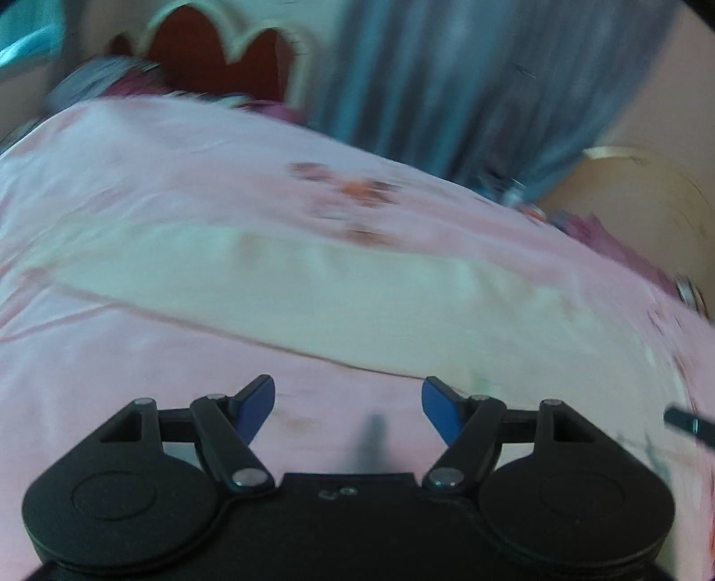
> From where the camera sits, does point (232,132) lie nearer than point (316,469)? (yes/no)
no
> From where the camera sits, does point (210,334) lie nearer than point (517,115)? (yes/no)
yes
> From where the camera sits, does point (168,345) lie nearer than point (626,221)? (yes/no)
yes
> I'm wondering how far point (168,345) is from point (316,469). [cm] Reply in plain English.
11.4 centimetres or so.
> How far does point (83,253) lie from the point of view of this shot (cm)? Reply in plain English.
About 20.3 centimetres.
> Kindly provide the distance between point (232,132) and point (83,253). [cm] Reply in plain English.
Somewhere around 26.3 centimetres.
